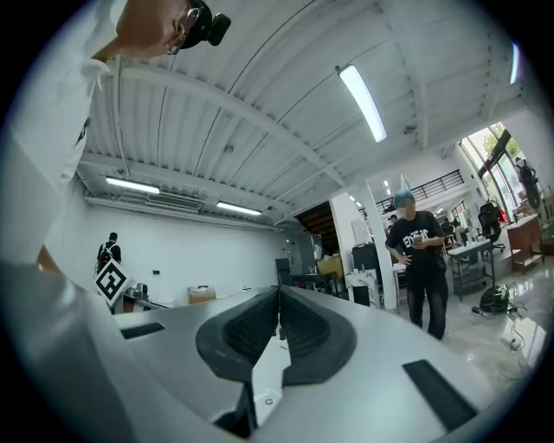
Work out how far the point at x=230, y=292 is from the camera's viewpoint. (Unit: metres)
3.441

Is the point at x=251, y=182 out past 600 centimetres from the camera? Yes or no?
No

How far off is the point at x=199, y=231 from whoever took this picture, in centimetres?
343.2

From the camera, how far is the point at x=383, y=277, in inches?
77.5

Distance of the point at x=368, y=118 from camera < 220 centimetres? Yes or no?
Yes

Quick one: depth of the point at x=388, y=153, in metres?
2.061

